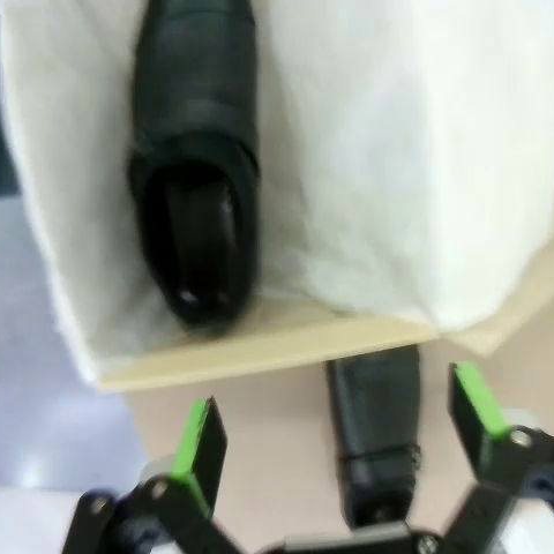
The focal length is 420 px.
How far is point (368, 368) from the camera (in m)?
0.330
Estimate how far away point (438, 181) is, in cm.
19.4
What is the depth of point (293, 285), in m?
0.309
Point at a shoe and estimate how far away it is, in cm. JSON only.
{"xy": [195, 172], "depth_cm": 22.9}
